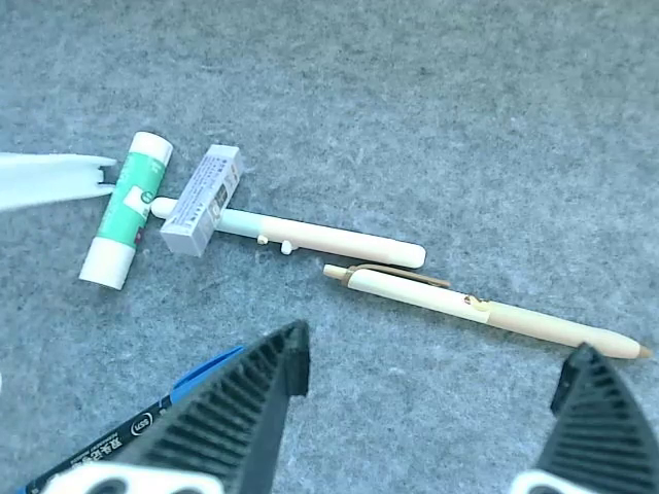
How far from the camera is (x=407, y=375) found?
205 mm

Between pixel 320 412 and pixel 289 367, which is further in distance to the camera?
pixel 320 412

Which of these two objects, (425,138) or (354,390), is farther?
(425,138)

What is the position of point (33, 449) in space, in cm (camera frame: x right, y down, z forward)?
(-14.2, 9.3, 21.3)

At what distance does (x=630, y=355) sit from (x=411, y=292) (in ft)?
0.306

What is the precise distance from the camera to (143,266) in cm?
23.4

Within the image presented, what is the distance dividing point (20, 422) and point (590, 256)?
10.84 inches

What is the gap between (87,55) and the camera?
276 mm

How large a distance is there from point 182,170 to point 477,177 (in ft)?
0.500

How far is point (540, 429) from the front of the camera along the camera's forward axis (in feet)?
0.636

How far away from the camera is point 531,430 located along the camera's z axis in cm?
19.4

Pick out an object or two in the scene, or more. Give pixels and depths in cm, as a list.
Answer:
- green glue stick (126, 220): 22.6 cm
- white eraser (203, 199): 21.0 cm

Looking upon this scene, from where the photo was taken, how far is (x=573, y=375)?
4.17 inches

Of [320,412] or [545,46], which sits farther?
[545,46]

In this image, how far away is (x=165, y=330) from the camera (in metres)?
0.223

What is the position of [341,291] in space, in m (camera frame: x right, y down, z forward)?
(0.000, 0.021, 0.219)

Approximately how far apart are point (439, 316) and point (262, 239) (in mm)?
90

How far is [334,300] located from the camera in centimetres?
21.9
